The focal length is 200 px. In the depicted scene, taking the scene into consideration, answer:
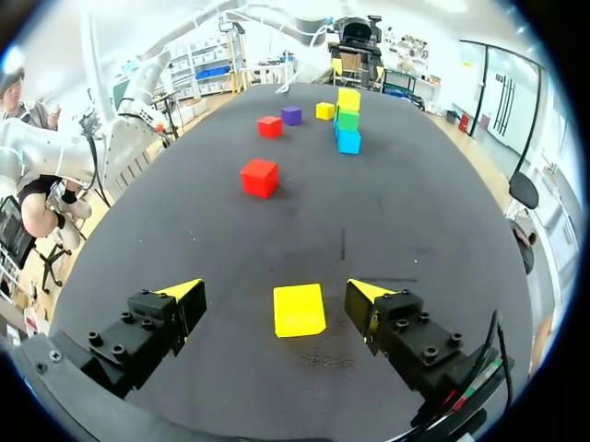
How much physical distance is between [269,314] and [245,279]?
0.036 metres

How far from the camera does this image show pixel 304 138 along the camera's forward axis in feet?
1.032

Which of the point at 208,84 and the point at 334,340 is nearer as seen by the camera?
the point at 334,340

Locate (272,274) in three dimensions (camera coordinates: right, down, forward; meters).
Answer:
(-0.008, 0.050, 0.155)

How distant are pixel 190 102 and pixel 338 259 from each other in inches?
151.09

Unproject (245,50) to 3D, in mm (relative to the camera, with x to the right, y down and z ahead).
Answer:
(-796, -3587, 3071)

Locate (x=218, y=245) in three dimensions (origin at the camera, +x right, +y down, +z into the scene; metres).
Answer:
(-0.060, 0.029, 0.176)

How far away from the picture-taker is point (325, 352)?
10.9cm

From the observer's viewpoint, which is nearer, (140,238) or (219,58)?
(140,238)

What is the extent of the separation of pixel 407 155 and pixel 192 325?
37.0cm

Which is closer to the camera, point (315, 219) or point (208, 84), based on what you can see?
point (315, 219)

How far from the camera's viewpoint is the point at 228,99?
333.8 cm

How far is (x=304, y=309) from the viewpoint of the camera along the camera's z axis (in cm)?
10.5

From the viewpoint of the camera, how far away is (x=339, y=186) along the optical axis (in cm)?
22.6

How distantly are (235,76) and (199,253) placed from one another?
4650 mm

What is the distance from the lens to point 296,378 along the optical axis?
0.097m

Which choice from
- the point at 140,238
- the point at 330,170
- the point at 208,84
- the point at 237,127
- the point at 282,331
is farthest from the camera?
the point at 208,84

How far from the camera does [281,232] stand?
0.184 meters

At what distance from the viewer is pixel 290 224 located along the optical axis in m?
0.190

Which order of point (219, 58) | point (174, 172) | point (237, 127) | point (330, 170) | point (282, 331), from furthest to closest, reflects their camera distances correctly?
1. point (219, 58)
2. point (237, 127)
3. point (174, 172)
4. point (330, 170)
5. point (282, 331)

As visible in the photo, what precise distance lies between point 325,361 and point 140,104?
760 mm

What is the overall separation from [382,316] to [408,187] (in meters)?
0.221

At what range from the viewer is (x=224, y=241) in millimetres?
179
